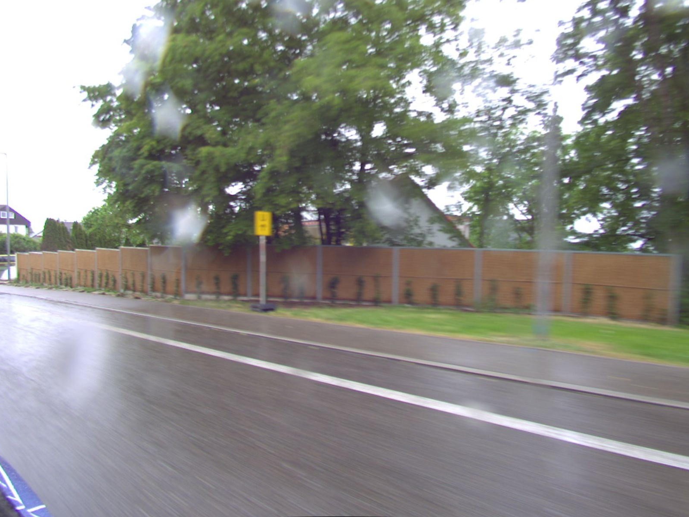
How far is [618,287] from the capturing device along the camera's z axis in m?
11.8

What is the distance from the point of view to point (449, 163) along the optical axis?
11.6 metres

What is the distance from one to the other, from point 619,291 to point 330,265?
8.33 metres

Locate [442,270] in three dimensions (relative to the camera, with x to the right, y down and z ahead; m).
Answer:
(3.02, 0.37, 13.29)

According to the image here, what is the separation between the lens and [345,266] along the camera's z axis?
1391 centimetres

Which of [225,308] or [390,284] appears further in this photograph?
[390,284]

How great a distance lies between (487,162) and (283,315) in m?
7.65

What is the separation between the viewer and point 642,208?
841 inches

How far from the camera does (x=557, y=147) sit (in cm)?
666

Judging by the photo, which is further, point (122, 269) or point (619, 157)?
point (122, 269)

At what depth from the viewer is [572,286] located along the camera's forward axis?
41.0 feet

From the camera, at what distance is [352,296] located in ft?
45.6

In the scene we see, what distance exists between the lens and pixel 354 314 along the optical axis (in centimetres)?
1023

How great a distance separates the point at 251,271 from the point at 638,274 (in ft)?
37.7

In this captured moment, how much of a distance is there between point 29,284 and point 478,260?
27018 millimetres

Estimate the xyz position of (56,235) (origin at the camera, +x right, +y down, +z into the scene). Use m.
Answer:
(-27.51, -2.10, 40.87)

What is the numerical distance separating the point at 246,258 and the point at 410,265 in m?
5.54

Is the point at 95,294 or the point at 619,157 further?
the point at 95,294

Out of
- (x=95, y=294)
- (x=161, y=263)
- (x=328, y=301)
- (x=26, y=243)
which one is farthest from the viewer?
(x=26, y=243)

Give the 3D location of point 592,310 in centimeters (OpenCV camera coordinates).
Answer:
(703, 144, 1221)

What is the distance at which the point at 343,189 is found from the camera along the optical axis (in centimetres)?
1295

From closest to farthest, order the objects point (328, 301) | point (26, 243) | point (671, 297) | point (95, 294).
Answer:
point (671, 297)
point (328, 301)
point (95, 294)
point (26, 243)

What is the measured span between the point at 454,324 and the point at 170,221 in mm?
11097
